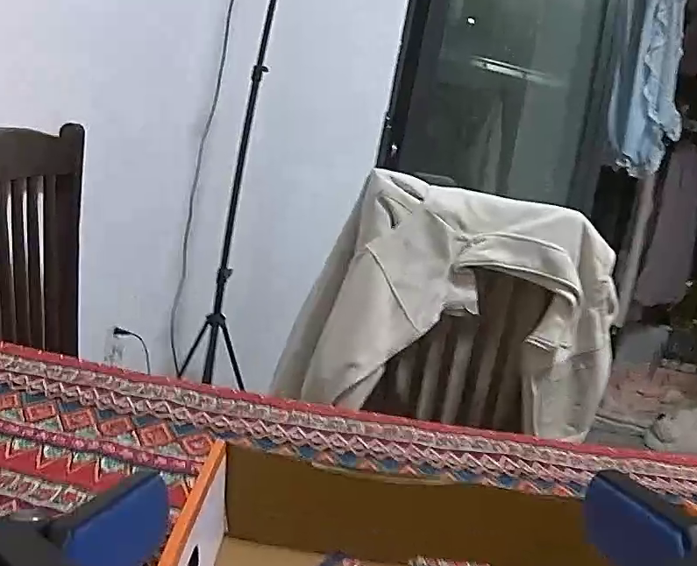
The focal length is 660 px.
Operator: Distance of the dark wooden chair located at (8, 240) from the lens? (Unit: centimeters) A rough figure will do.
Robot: Close to 87 centimeters.
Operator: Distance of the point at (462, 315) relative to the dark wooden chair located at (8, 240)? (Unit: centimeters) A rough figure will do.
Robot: Best guess: 79 centimeters.
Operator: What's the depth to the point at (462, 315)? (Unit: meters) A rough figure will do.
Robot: I'd say 1.20 meters.
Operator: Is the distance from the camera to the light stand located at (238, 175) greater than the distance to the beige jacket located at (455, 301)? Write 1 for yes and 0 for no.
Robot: 1
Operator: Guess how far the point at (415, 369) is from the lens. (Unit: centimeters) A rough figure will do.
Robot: Depth: 123 centimeters.
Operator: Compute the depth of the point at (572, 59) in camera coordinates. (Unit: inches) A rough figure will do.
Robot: The camera is 77 inches from the point at (572, 59).
